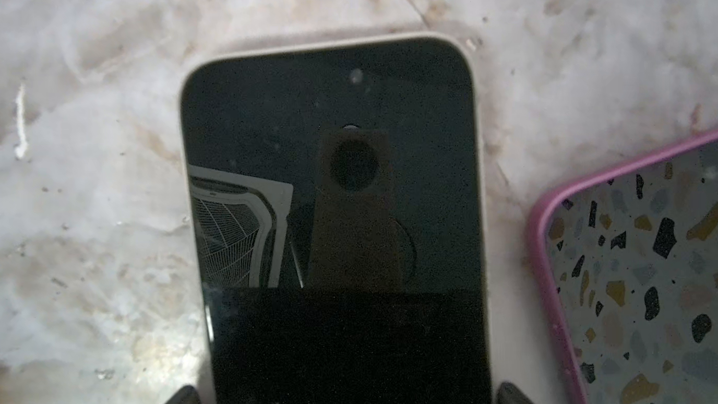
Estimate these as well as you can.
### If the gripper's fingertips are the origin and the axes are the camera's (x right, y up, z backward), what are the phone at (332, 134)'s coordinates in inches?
[-0.1, 2.6, 0.3]

